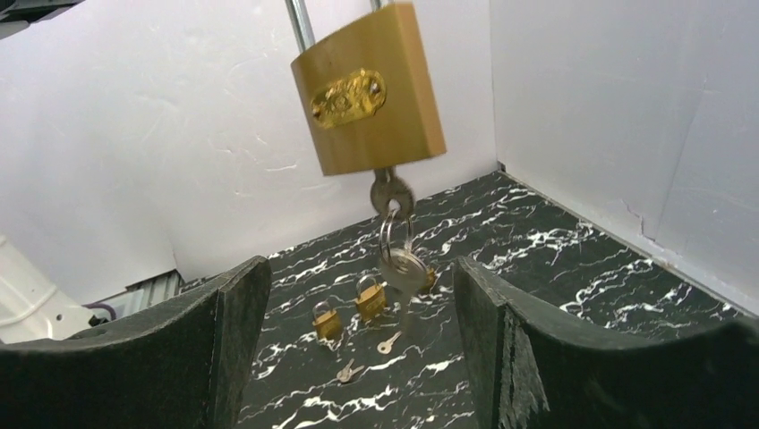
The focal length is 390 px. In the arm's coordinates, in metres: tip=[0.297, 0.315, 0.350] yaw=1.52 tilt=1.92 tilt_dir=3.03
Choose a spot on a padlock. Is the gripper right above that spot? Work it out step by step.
Padlock: at (369, 92)
Going straight down, the gripper lands at: (359, 264)
Gap right in the picture ≈ 0.016 m
Gap up in the picture ≈ -0.001 m
Picture right, in the arm's axes = (cos(yaw), sin(yaw)) = (cos(1.52), sin(1.52)) = (0.051, 0.999)
Picture up, in the arm's axes = (-sin(yaw), cos(yaw)) = (-0.999, 0.051)
Move = gap right * picture right + gap up * picture up = 0.016 * (0.051, 0.999) + (-0.001) * (-0.999, 0.051) = (0.002, 0.016) m
New position = tip + move = (0.297, 0.315) + (0.002, 0.016) = (0.299, 0.331) m
Length of the move = sqrt(0.002^2 + 0.016^2) = 0.016 m
Lined up (within 0.02 m)? 0.016 < 0.02, so yes
